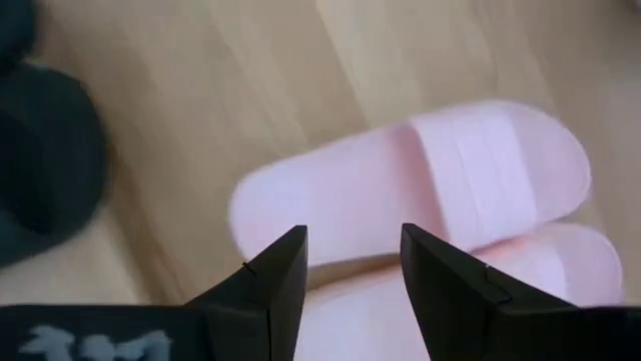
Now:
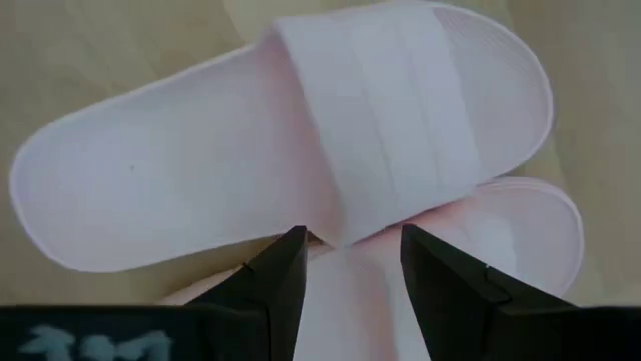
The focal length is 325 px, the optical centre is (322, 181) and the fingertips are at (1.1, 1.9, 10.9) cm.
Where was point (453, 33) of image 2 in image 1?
[518, 123]
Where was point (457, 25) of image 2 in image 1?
[519, 118]
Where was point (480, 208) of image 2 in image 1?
[539, 244]
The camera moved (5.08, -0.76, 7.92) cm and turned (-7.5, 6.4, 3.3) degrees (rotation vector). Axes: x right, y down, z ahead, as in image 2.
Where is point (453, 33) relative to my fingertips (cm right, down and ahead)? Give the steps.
Match in image 1: (518, 123)
Lens distortion: small
With the camera's turn undone = (518, 123) rotated by (7.5, -6.4, -3.3) degrees = (472, 73)
Disparity in y = 73 - 33 = 40 px
Pixels from centre = 73 - 181 = -108 px
Depth = (focal length · move down - pixels from centre · move ahead) / disparity = (325 · (-0.76) - (-108) · 7.92) / 40 = (-247 - (-855.36)) / 40 = 608.36 / 40 = 15.2 cm
Right of the camera = (x - centre x) · depth / focal length = (453 - 322) · 15.2 / 325 = 6.1 cm
Down from the camera = (y - centre y) · depth / focal length = (33 - 181) · 15.2 / 325 = -6.9 cm
From the fingertips = (right, down, depth) - fingertips = (6.1, -6.9, 15.2) - (1.1, 1.9, 10.9) = (5.0, -8.8, 4.3) cm
Between the fingers? no
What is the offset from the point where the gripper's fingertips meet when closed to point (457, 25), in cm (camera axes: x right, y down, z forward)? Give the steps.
Match in image 1: (519, 118)
Lens distortion: small
With the camera's turn undone = (519, 118) rotated by (7.5, -6.4, -3.3) degrees = (473, 67)
Disparity in y = 67 - 25 = 42 px
Pixels from centre = 67 - 181 = -114 px
Depth = (focal length · move down - pixels from centre · move ahead) / disparity = (325 · (-0.76) - (-114) · 7.92) / 42 = (-247 - (-902.88)) / 42 = 655.88 / 42 = 15.6 cm
Right of the camera ≈ 6.6 cm
Down from the camera ≈ -7.6 cm
From the fingertips = (right, down, depth) - fingertips = (6.6, -7.6, 15.6) - (1.1, 1.9, 10.9) = (5.5, -9.5, 4.7) cm
Between the fingers? no
